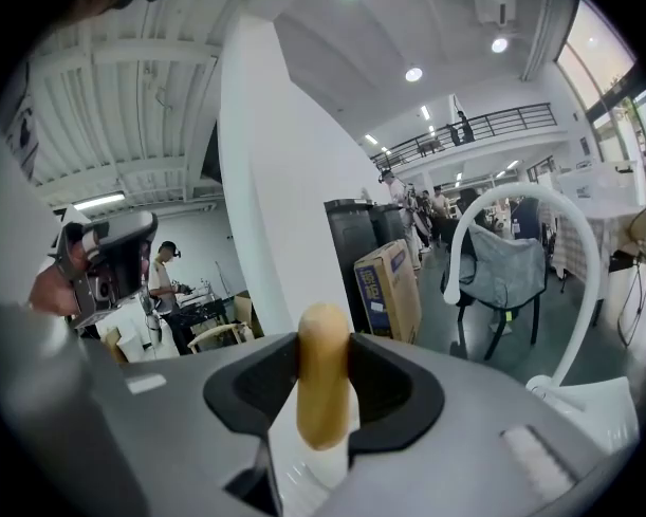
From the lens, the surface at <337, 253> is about 0.841 metres away.
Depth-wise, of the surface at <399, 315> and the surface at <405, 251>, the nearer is the surface at <399, 315>.
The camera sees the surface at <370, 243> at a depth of 1.084 metres.
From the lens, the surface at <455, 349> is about 0.745 metres away.
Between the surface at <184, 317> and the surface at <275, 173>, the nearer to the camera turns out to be the surface at <275, 173>.
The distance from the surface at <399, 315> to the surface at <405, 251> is 0.521 metres.
